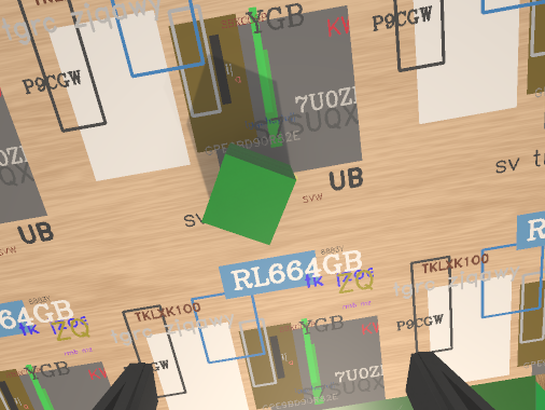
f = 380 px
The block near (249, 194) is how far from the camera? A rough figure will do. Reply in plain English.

That's 20 cm.

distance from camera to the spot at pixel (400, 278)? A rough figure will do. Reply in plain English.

The spot at pixel (400, 278) sits about 26 cm away.

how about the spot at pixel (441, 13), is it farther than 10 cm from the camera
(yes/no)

Yes.

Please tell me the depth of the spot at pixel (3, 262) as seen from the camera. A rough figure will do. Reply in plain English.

Roughly 24 cm from the viewpoint.

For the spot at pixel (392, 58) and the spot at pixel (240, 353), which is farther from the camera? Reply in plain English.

The spot at pixel (240, 353) is farther.

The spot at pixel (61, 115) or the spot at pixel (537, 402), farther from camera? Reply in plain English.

The spot at pixel (537, 402) sits farther back.

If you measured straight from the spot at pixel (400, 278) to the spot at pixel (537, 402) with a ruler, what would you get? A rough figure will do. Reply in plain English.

Close to 117 cm.

